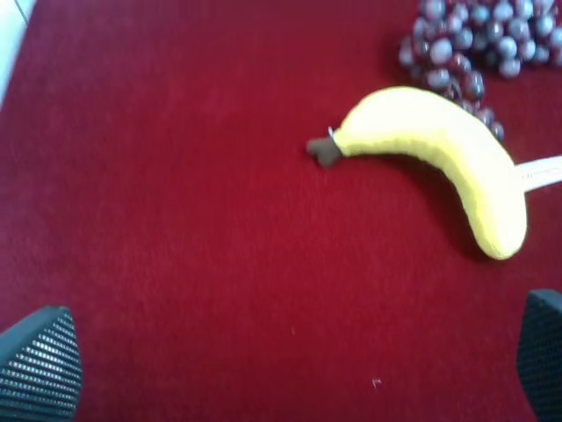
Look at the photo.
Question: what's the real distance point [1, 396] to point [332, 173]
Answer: approximately 0.376 m

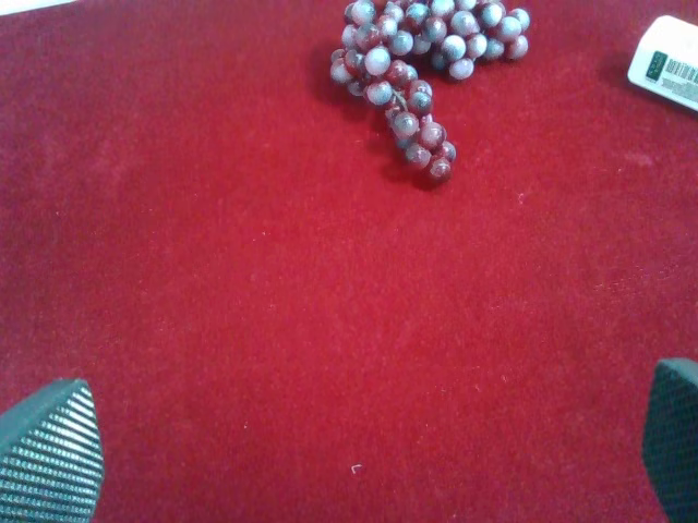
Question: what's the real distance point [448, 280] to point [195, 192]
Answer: approximately 0.187 m

